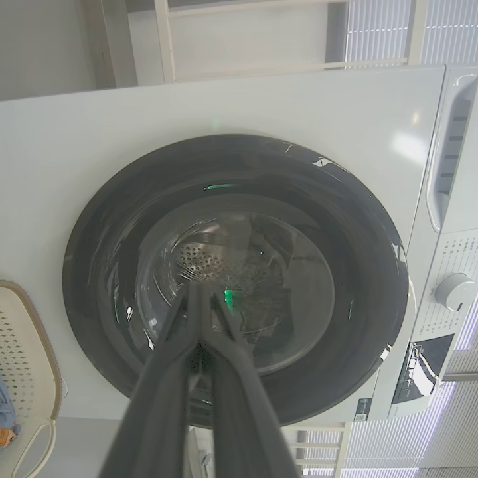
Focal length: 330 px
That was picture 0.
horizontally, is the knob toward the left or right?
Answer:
right
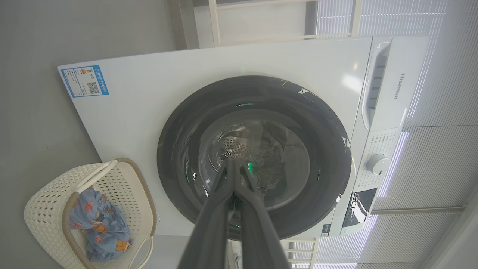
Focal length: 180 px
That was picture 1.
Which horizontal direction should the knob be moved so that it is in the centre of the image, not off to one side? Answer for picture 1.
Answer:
left
